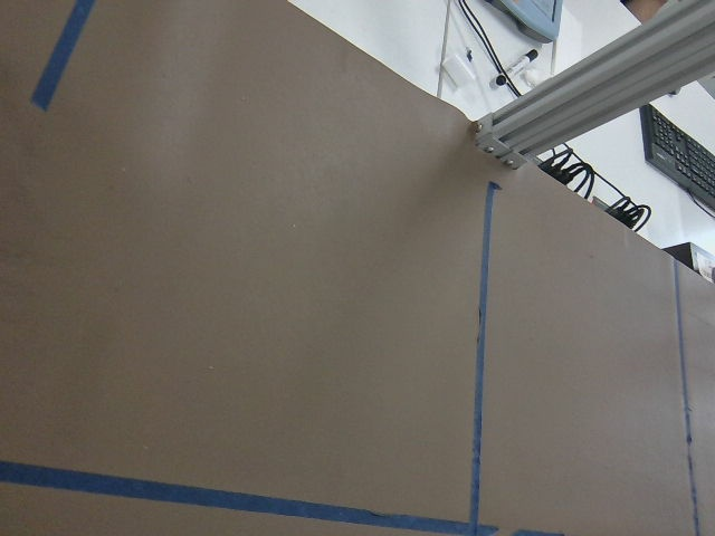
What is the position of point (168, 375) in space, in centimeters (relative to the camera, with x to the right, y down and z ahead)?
(-12.1, 6.7, 33.0)

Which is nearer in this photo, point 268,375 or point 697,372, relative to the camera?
point 268,375

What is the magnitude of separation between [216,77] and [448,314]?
28.3cm

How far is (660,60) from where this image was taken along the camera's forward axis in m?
0.428

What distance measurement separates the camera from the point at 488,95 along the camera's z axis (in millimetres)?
786

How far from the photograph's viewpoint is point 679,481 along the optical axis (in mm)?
643

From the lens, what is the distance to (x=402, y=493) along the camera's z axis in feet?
1.342

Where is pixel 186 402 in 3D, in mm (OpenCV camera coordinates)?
(-110, 84, 332)

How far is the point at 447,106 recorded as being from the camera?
55.2cm

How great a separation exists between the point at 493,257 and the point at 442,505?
9.65 inches

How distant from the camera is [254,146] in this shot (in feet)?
1.328

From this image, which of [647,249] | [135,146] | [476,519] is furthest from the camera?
[647,249]

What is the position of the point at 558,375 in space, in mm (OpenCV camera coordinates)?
(213, 112, 554)

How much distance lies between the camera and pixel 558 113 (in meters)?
0.505

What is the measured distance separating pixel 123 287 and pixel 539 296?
422 mm

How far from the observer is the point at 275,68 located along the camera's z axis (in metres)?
0.435

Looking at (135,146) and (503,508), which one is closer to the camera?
(135,146)

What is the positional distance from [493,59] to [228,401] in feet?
2.280

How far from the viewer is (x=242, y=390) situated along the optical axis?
355 millimetres

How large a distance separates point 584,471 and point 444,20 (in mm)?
631

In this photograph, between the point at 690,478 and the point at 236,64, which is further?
the point at 690,478

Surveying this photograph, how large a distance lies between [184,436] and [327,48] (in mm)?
350

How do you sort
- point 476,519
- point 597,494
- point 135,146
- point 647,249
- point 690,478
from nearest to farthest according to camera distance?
point 135,146 < point 476,519 < point 597,494 < point 690,478 < point 647,249
